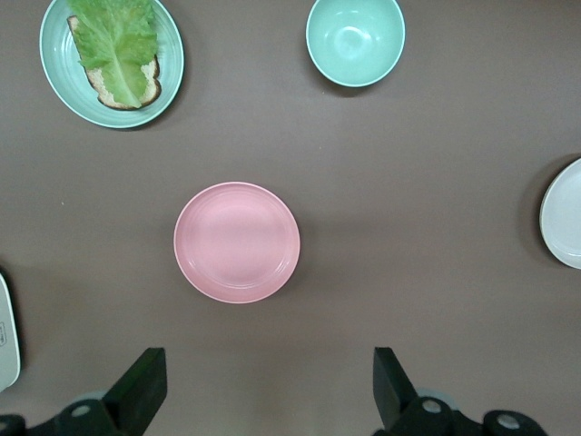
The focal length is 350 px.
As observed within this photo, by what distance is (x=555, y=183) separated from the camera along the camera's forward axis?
54.7 centimetres

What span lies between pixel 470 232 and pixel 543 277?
6.23 inches

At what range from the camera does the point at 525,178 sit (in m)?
0.568

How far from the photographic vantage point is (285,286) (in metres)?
0.596

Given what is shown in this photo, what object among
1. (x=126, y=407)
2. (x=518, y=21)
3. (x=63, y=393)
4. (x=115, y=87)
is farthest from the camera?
(x=63, y=393)

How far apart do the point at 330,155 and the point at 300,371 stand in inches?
14.98

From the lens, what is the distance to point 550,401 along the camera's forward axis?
0.652 m

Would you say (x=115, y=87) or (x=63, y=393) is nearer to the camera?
(x=115, y=87)

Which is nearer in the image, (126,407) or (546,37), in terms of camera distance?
(126,407)

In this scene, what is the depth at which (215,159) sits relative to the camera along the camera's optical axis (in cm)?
55.2

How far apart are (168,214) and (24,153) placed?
23.6 centimetres

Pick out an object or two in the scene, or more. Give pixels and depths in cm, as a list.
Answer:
- pink plate [237, 242]: 57.7 cm

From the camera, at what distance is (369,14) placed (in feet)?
1.632

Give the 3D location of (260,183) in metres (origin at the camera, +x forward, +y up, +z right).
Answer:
(0.561, 0.061, -0.052)

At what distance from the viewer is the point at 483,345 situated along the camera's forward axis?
0.626 meters

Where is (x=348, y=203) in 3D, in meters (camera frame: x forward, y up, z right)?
(0.570, 0.031, 0.089)

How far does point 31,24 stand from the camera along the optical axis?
0.506 metres

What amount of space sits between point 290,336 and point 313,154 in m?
0.313
